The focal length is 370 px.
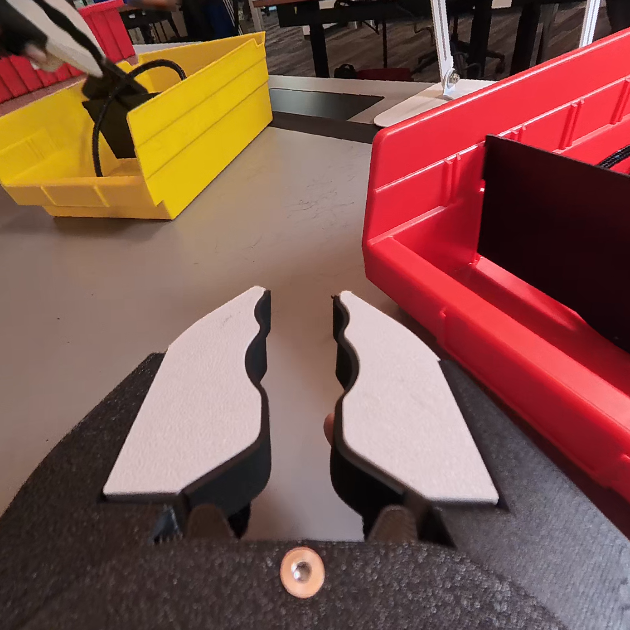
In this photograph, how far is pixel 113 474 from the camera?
6.4 cm

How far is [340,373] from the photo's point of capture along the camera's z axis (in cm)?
11.2

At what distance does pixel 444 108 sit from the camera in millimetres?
178

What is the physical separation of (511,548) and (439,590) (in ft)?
0.054

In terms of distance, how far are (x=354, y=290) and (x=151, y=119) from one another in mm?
237

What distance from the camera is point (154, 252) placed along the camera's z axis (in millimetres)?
334

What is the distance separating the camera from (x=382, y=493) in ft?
0.222

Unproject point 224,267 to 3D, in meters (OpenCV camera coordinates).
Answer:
(-0.075, -0.039, 0.298)

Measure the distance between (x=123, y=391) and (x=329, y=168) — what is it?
364mm

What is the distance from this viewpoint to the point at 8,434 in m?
0.215

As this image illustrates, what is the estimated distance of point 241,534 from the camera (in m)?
0.157

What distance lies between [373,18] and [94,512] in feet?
7.032

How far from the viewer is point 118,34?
82.5 centimetres

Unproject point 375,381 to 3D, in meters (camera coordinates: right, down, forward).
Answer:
(0.014, 0.016, 0.088)

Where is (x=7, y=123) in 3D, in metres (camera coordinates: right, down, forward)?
(-0.333, -0.207, 0.387)

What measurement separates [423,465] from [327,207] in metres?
0.298

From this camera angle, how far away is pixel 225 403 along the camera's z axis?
0.079 metres
